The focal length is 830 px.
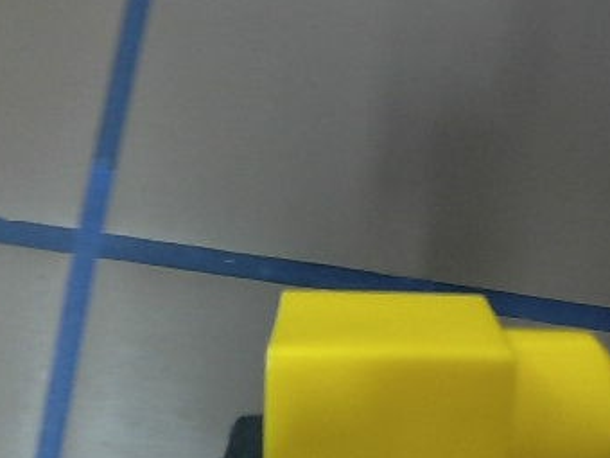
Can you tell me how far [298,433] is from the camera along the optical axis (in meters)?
0.126

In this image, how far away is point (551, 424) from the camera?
0.131 m

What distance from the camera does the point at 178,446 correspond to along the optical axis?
35.3 cm

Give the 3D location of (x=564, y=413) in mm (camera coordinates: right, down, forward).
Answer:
(41, 29, 132)

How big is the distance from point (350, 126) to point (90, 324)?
0.434 feet

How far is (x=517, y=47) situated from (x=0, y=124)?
0.214 meters

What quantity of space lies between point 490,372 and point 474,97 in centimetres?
23.5

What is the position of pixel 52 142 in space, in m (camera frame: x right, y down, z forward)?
(-0.102, -0.035, 0.346)

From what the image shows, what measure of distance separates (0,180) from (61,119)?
0.034m

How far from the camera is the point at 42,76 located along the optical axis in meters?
0.345

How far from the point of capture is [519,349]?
0.138 meters

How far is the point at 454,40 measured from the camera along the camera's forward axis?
33.9 cm

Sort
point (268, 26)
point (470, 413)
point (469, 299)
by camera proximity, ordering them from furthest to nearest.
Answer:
point (268, 26) → point (469, 299) → point (470, 413)

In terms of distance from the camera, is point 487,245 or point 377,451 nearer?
point 377,451

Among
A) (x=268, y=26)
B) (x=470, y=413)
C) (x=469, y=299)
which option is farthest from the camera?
(x=268, y=26)

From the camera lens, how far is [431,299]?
14.8 centimetres

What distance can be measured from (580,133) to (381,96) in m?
0.086

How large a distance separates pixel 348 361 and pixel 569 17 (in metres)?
0.261

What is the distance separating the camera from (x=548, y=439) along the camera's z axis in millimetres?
131

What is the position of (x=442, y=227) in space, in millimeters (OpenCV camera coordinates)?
(57, -1, 345)

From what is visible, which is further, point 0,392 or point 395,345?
point 0,392

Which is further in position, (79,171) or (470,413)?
(79,171)

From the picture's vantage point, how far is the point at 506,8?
1.108 ft
